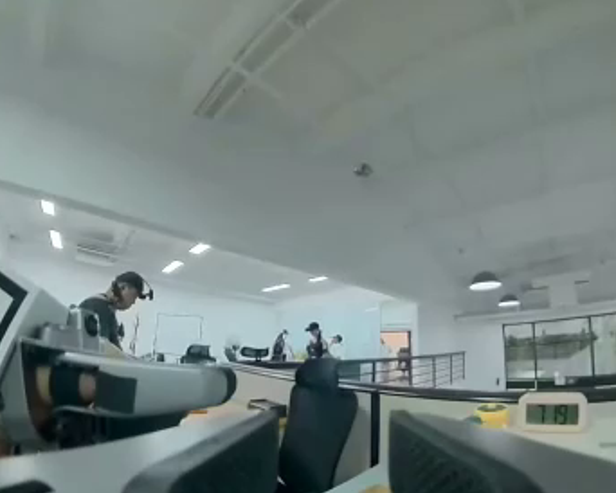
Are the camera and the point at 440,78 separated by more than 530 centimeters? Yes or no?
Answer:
No.
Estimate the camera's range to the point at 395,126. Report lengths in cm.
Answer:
Roughly 294.2 centimeters.
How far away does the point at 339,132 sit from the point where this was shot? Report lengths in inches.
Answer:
Roughly 121.8 inches.
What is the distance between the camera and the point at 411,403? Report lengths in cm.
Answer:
Roughly 100.3 centimeters.
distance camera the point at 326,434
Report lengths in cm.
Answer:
Roughly 105.4 centimeters.
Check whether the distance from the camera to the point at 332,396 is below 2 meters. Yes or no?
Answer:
Yes.
